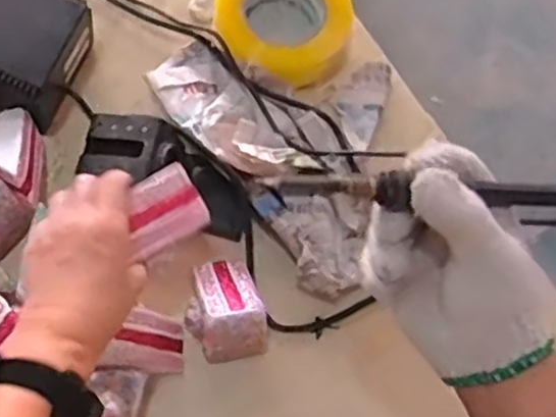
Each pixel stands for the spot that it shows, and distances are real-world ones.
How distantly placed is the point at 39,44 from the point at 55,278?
0.267m

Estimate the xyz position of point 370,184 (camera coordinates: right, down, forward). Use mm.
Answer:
(49, -13, 421)

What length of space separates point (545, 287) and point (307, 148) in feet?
0.832

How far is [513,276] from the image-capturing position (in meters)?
0.418

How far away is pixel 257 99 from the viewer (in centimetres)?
70.5

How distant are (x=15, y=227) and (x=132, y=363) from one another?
0.530 ft

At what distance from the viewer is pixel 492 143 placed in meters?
1.590

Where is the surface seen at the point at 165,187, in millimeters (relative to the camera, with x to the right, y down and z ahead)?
(-87, -16, 557)

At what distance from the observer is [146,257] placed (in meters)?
0.548

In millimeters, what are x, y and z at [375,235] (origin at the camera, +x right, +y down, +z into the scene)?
(54, 16, 435)

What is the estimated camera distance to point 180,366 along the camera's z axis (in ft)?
2.070

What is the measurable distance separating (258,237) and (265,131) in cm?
9.9

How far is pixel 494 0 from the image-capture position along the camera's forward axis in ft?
6.165

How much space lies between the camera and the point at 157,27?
738 mm

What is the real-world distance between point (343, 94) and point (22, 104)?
0.309m

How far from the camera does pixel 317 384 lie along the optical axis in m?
0.657

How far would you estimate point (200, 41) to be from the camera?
28.94 inches
